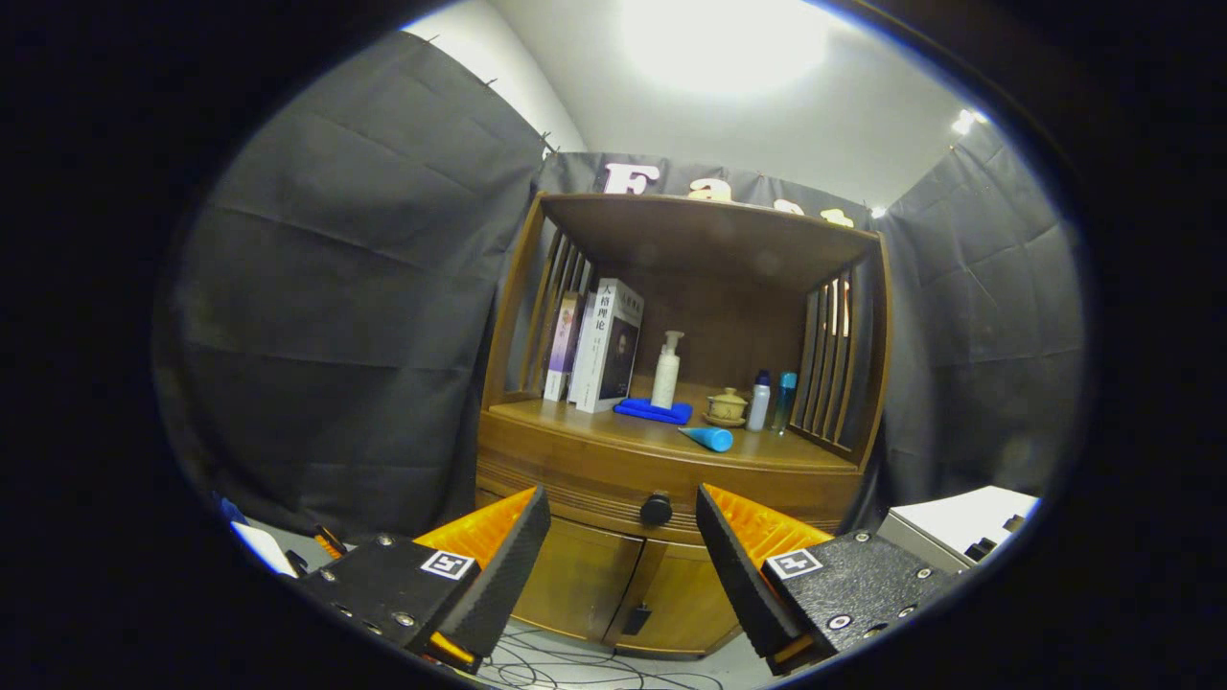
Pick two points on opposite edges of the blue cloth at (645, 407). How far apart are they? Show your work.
Actual size ≈ 13.7 cm
Opposite edges: (619, 403), (690, 415)
Apparent size = √((690 - 619)² + (415 - 403)²) = 72 px
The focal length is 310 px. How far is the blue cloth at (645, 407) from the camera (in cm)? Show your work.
Distance from the camera = focal length · actual size / apparent size = 310 · 13.7 / 72 = 59.0 cm
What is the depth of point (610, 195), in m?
0.422
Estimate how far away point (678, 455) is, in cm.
36.0
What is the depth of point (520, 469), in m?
0.388
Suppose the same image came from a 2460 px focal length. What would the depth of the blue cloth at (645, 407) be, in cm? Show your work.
Distance from the camera = focal length · actual size / apparent size = 2460 · 13.7 / 72 = 468.1 cm
